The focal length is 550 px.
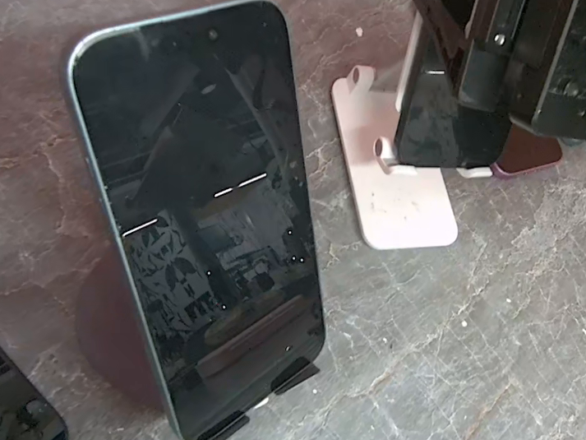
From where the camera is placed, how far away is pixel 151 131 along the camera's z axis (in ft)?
0.560

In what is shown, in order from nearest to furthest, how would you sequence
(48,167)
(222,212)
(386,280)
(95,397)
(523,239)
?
1. (222,212)
2. (95,397)
3. (48,167)
4. (386,280)
5. (523,239)

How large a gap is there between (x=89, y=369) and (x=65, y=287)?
0.036 metres

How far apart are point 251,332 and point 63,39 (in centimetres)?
19.3

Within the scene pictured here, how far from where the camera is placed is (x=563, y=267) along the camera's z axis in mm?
354

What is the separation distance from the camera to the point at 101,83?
0.158 m

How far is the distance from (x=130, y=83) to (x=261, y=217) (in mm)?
64

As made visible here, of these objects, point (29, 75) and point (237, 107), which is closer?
point (237, 107)

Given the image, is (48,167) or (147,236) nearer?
(147,236)

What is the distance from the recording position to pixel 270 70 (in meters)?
0.188

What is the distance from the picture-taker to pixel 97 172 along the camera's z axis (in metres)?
0.166

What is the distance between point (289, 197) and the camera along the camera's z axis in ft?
0.690

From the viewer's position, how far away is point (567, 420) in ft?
1.014

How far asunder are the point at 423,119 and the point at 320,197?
7.8 cm

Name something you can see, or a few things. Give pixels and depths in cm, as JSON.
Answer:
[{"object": "white phone stand", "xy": [399, 204], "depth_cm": 32.7}]

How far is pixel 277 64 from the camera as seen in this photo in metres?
0.188

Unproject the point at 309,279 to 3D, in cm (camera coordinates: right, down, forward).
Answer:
(0.8, 2.2, 23.1)

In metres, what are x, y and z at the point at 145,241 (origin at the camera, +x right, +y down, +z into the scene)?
(-0.043, 0.006, 0.181)
